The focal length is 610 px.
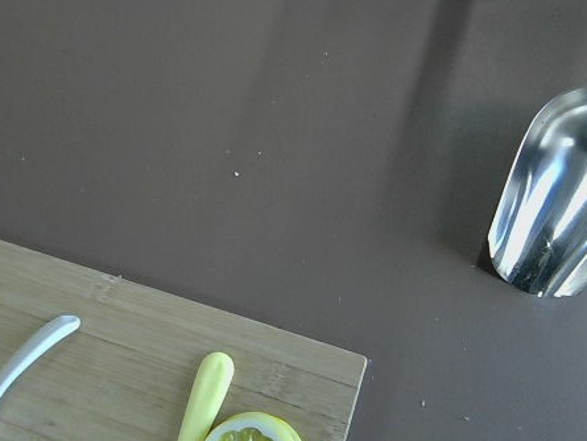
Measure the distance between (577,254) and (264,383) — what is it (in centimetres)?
22.1

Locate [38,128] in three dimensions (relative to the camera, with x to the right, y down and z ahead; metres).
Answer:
(-0.199, -0.072, 0.483)

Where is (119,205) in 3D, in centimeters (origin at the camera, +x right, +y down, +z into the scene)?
(-12.9, -1.2, 46.0)

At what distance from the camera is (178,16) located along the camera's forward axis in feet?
1.629

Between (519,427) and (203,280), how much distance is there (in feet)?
0.761

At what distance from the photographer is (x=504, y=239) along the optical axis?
40.1cm

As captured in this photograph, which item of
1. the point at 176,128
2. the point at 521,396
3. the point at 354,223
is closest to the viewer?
the point at 521,396

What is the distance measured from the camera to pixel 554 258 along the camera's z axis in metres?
0.398

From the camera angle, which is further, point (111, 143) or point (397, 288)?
point (111, 143)

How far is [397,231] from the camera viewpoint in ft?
1.421

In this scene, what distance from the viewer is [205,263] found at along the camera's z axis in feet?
1.450

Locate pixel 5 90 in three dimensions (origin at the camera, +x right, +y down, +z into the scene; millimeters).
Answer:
(-230, -104, 495)

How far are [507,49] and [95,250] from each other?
13.58 inches

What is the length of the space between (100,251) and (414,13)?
0.991ft

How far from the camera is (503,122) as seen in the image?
1.461 feet

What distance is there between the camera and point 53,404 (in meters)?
0.412

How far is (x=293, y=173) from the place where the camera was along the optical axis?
452mm

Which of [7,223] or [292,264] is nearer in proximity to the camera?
[292,264]

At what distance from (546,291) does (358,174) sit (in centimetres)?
15.2

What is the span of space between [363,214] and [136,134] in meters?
0.186

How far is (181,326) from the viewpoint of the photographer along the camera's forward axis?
16.38 inches

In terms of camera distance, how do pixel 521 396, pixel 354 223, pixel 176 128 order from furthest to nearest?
pixel 176 128, pixel 354 223, pixel 521 396

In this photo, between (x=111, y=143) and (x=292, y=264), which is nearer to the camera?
(x=292, y=264)
